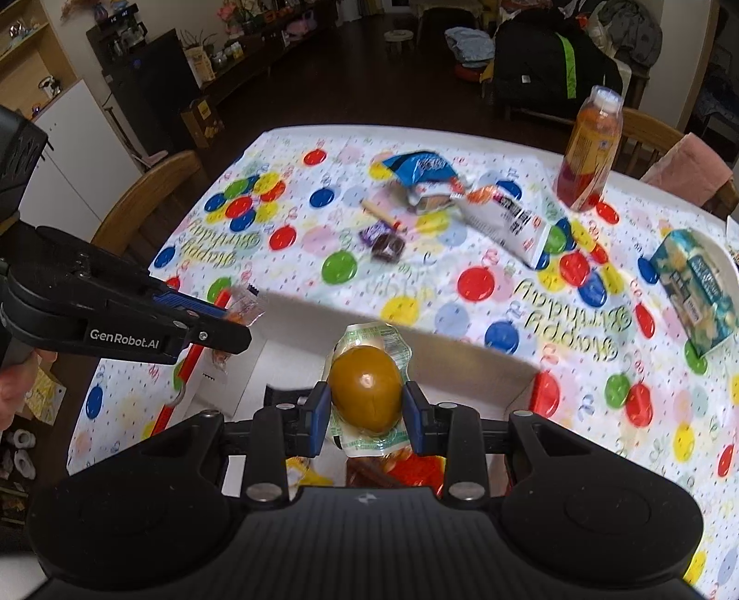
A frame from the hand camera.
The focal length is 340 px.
dist the spot at (347, 21) to the blue chip bag @ (418, 168)? Measure in cm. Answer in JSON.
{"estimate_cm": 453.7}
depth from camera for the packaged brown egg @ (365, 388)
Measure in cm. Answer in JSON.
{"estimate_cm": 14.1}
From this vantage point, how far off is the juice bottle @ (591, 148)? Measure in cm. Answer in JSON.
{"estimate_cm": 33.3}
How far does the camera sit from the blue chip bag @ (418, 168)? Measure in cm. Answer in JSON.
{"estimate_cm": 41.1}
I'd like to know which is nearer the camera: the white snack pouch @ (513, 226) or the spot at (463, 83). Answer in JSON.
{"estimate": "white snack pouch @ (513, 226)"}
If you measured straight from the stick snack @ (381, 214) to the white snack pouch @ (513, 226) with a ruler, what would you get? Measure in cm. Answer in JSON.
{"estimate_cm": 17.4}
